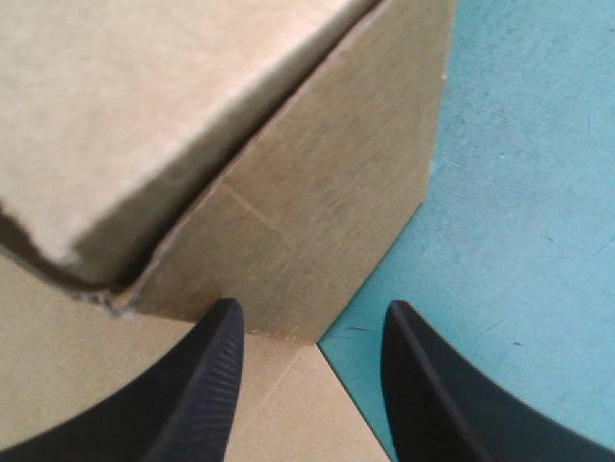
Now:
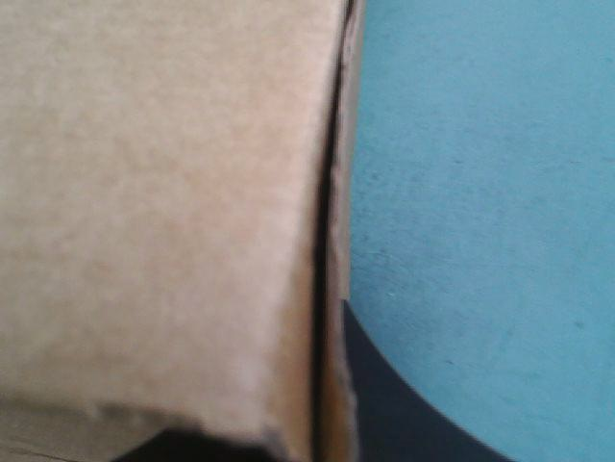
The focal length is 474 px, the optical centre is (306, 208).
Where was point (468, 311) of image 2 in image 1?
[578, 191]
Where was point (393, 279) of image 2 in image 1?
[503, 142]
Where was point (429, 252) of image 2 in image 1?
[552, 123]
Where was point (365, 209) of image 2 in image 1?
[493, 65]
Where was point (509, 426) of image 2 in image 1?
[589, 313]
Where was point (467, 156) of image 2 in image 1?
out of view
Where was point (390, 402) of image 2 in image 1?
on the gripper
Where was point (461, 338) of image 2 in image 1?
[562, 216]
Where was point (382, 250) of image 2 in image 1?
[500, 111]
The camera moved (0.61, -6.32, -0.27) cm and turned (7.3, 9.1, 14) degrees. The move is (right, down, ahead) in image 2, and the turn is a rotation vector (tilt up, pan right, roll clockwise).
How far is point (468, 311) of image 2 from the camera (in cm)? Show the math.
Same point in image 1: (578, 191)
Lens distortion: small
Corrected for the turn = (578, 191) rotated by (-7.3, -9.1, -14) degrees = (481, 198)
Disparity in y = 198 - 311 = -113 px
Pixels from centre = 198 - 208 = -10 px
Depth = (focal length · move down - pixels from centre · move ahead) / disparity = (474 · (-6.32) - (-10) · (-0.27)) / (-113) = (-2995.68 - 2.7) / (-113) = -2998.38 / (-113) = 26.5 cm
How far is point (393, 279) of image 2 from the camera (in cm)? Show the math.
Same point in image 1: (503, 142)
Lens distortion: small
Corrected for the turn = (503, 142) rotated by (-7.3, -9.1, -14) degrees = (405, 170)
Disparity in y = 170 - 279 = -109 px
Pixels from centre = 170 - 208 = -38 px
Depth = (focal length · move down - pixels from centre · move ahead) / disparity = (474 · (-6.32) - (-38) · (-0.27)) / (-109) = (-2995.68 - 10.26) / (-109) = -3005.94 / (-109) = 27.6 cm
